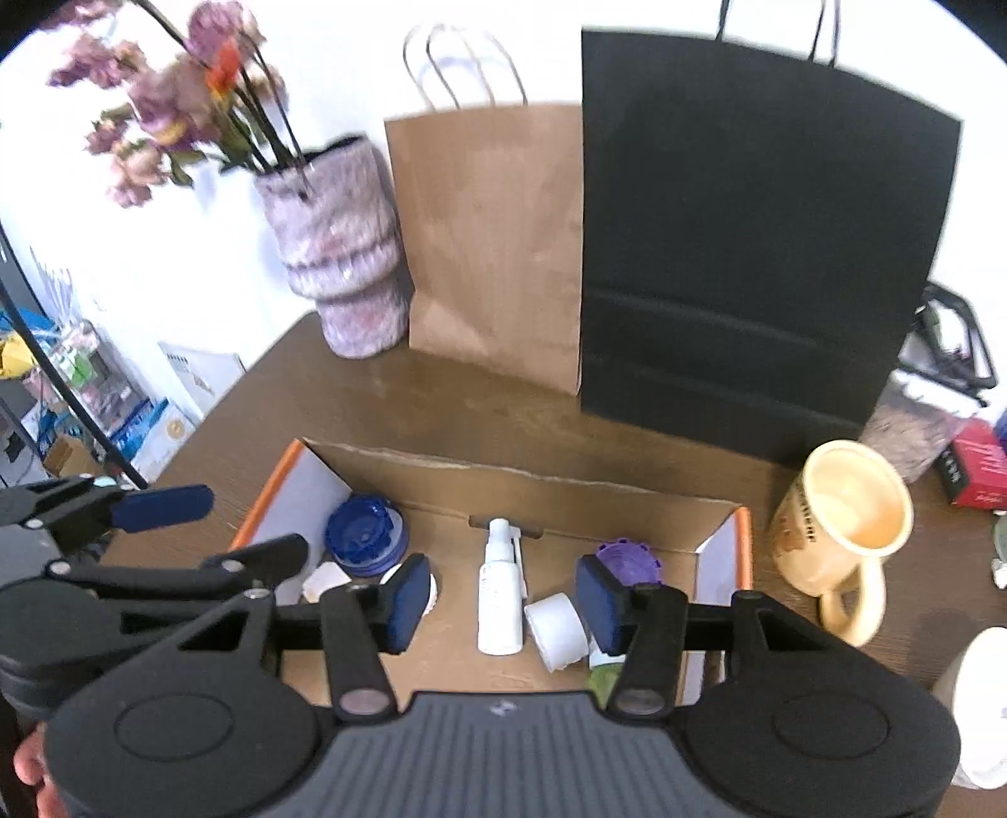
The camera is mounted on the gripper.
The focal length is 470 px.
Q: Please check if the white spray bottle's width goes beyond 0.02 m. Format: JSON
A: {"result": true}
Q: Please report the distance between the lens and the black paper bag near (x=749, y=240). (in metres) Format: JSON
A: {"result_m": 0.250}
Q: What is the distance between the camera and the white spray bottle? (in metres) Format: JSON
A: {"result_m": 0.295}
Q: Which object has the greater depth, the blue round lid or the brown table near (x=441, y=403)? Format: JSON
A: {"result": "brown table"}
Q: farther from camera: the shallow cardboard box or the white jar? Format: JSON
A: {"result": "shallow cardboard box"}
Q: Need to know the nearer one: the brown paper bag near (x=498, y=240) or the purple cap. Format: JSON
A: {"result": "purple cap"}
